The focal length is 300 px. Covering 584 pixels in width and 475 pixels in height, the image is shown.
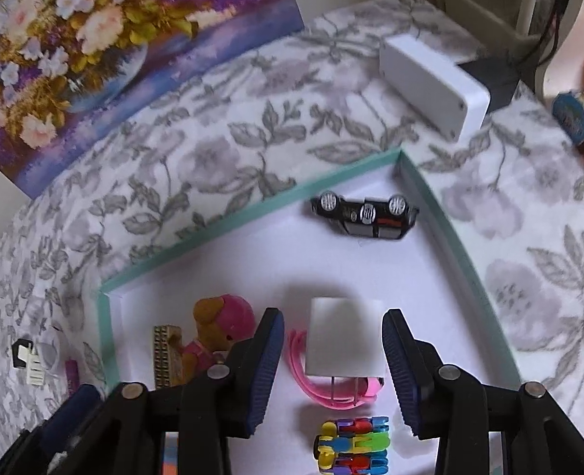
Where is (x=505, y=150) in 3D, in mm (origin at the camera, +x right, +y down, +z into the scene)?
(180, -76, 199)

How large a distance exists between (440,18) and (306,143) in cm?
27.8

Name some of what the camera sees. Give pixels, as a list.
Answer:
- pink bracelet (315, 391)

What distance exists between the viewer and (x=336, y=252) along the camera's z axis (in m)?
0.21

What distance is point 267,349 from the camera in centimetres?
9.6

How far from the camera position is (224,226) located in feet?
0.71

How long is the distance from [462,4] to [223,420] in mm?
538

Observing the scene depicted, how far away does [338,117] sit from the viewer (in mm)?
257

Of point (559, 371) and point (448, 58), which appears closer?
point (559, 371)

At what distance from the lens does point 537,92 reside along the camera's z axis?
206 mm

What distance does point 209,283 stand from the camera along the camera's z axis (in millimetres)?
233

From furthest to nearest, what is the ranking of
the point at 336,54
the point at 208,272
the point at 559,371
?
the point at 336,54
the point at 208,272
the point at 559,371

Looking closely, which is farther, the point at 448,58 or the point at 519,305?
the point at 448,58

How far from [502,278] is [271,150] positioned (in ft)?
0.73

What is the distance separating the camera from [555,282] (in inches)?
5.98

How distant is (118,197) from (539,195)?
42.7 centimetres

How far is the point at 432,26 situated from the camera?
277 millimetres

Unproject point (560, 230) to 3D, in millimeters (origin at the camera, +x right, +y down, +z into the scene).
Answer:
(209, -6, 162)
